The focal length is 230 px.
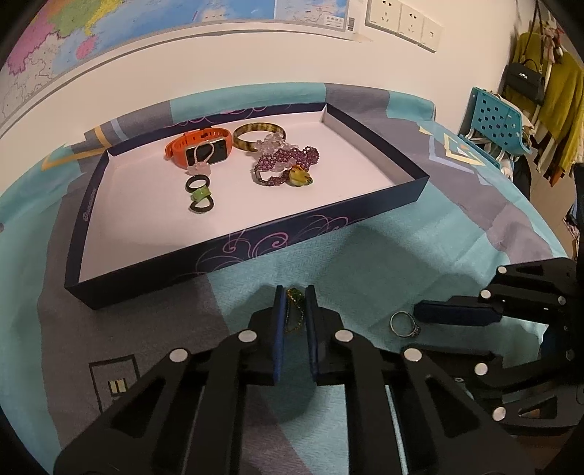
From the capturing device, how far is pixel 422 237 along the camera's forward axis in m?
0.170

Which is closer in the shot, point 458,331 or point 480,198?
point 458,331

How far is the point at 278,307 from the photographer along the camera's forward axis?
0.330 feet

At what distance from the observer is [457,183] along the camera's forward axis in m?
0.239

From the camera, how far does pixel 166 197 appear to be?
17.3 centimetres

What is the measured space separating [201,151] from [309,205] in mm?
115

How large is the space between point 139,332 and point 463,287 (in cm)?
23.4

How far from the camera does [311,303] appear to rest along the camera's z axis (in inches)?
4.03

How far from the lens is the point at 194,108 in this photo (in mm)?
259

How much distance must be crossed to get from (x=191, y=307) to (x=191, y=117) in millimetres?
272

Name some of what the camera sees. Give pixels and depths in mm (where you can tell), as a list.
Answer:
- dark blue tray (252, 243): 131 mm
- orange watch (204, 148): 189 mm
- blue chair (493, 120)
- gold chain (295, 311)
- amber bangle (259, 135)
- silver ring (403, 323)

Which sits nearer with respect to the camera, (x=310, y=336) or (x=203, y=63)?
(x=310, y=336)

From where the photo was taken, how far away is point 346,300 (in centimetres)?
13.2

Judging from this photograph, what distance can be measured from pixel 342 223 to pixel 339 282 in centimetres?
4.6

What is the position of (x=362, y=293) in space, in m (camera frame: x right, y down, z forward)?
(0.044, 0.036, 0.135)

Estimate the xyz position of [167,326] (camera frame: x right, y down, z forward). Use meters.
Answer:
(-0.074, 0.053, 0.109)

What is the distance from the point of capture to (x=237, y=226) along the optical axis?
160 mm

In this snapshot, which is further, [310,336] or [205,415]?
[310,336]
